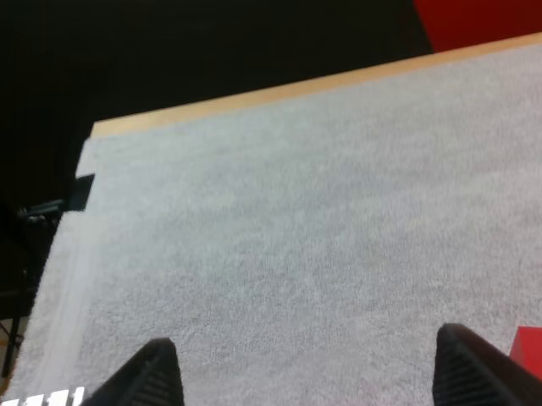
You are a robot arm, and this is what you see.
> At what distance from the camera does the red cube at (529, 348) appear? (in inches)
11.4 inches.
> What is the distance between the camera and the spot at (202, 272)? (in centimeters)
48.6 centimeters.
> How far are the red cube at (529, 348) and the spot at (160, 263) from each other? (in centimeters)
33.6 centimeters.
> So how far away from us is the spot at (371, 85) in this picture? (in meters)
0.698 meters.
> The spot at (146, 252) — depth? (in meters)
0.520 meters.
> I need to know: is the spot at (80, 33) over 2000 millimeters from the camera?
No.
